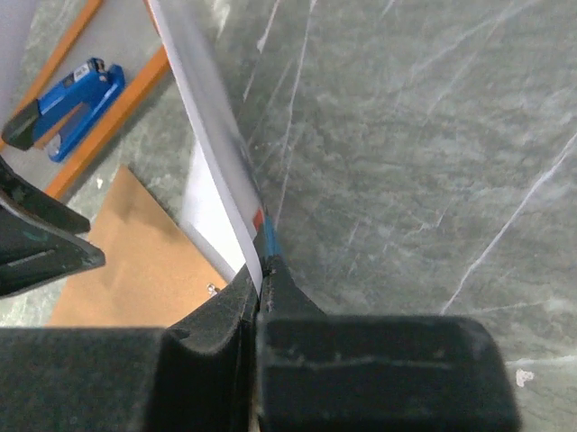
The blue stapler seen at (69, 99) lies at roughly 40.0 cm from the camera.
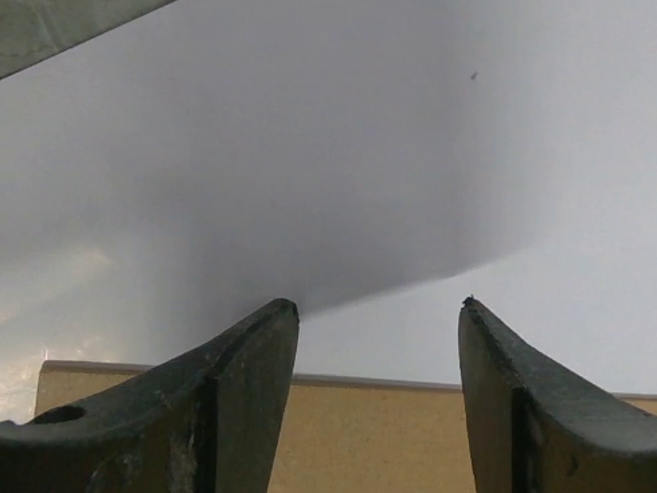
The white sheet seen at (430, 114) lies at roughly 14.3 cm from the camera.
